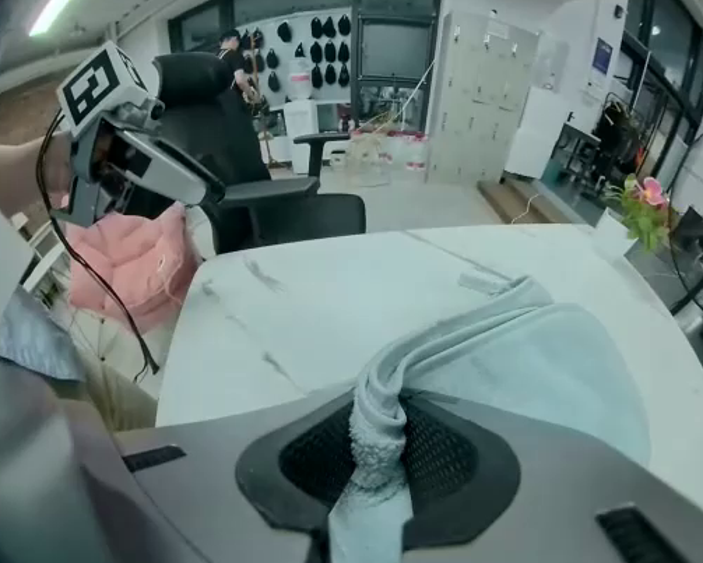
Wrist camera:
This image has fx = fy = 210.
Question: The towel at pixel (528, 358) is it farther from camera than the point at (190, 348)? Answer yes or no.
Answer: No.

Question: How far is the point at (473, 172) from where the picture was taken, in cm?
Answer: 202.0 cm.

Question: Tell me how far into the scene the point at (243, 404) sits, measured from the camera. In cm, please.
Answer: I'd say 12.7 cm.

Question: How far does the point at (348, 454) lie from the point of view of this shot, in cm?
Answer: I'd say 8.3 cm.

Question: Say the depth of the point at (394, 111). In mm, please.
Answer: Approximately 2168 mm.

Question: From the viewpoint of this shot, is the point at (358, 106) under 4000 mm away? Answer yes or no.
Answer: Yes.

